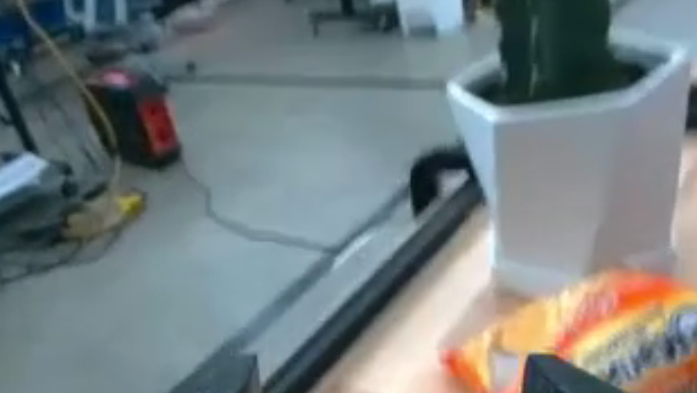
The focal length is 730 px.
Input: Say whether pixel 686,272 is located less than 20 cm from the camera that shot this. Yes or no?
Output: no
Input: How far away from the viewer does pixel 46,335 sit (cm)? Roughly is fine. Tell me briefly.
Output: The distance between the lens and pixel 46,335 is 222 cm.
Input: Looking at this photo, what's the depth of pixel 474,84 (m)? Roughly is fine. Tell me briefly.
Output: In this image, the depth of pixel 474,84 is roughly 0.48 m.
